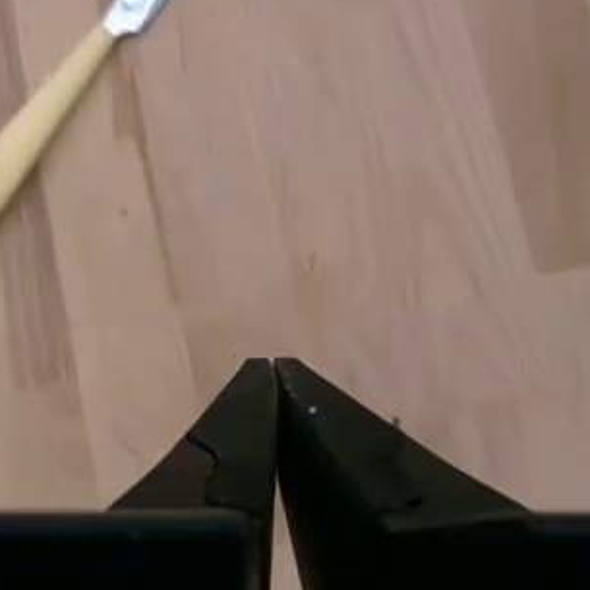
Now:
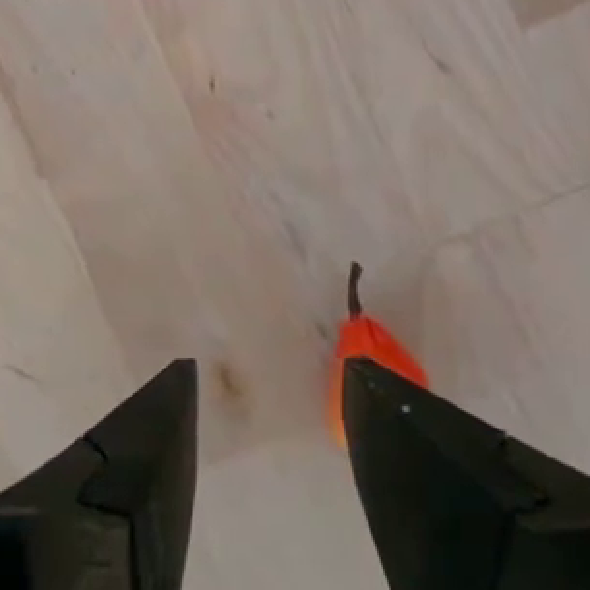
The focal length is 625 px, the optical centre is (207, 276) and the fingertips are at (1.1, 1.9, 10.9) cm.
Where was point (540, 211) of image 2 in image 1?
[530, 405]
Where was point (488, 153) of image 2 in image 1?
[499, 354]
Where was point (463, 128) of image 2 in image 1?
[483, 332]
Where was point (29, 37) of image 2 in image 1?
[186, 201]
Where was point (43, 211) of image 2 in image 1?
[168, 327]
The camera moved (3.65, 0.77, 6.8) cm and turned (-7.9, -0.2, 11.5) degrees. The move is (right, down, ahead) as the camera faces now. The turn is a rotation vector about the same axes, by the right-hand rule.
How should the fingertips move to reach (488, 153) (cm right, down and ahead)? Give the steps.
In image 1: (499, 354)
Lens distortion: small
Corrected for the turn = (499, 354) rotated by (7.9, 0.2, -11.5) degrees = (502, 208)
Parallax in y = 208 - 153 = 55 px
Pixels from centre = 208 - 276 = -68 px
Depth = (focal length * move down - pixels from centre * move ahead) / parallax = (625 * 0.77 - (-68) * 6.8) / 55 = (481.25 - (-462.4)) / 55 = 943.65 / 55 = 17.2 cm
Right of the camera = (x - centre x) * depth / focal length = (488 - 207) * 17.2 / 625 = 7.7 cm
Down from the camera = (y - centre y) * depth / focal length = (153 - 276) * 17.2 / 625 = -3.4 cm
From the fingertips = (right, down, depth) - fingertips = (7.7, -3.4, 17.2) - (1.1, 1.9, 10.9) = (6.6, -5.3, 6.3) cm
Between the fingers? no
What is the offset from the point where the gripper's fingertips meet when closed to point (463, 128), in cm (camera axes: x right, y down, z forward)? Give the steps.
In image 1: (483, 332)
Lens distortion: small
Corrected for the turn = (483, 332) rotated by (7.9, 0.2, -11.5) degrees = (484, 190)
Parallax in y = 190 - 128 = 62 px
Pixels from centre = 190 - 276 = -86 px
Depth = (focal length * move down - pixels from centre * move ahead) / parallax = (625 * 0.77 - (-86) * 6.8) / 62 = (481.25 - (-584.8)) / 62 = 1066.05 / 62 = 17.2 cm
Right of the camera = (x - centre x) * depth / focal length = (463 - 207) * 17.2 / 625 = 7.0 cm
Down from the camera = (y - centre y) * depth / focal length = (128 - 276) * 17.2 / 625 = -4.1 cm
From the fingertips = (right, down, depth) - fingertips = (7.0, -4.1, 17.2) - (1.1, 1.9, 10.9) = (5.9, -6.0, 6.3) cm
Between the fingers? no
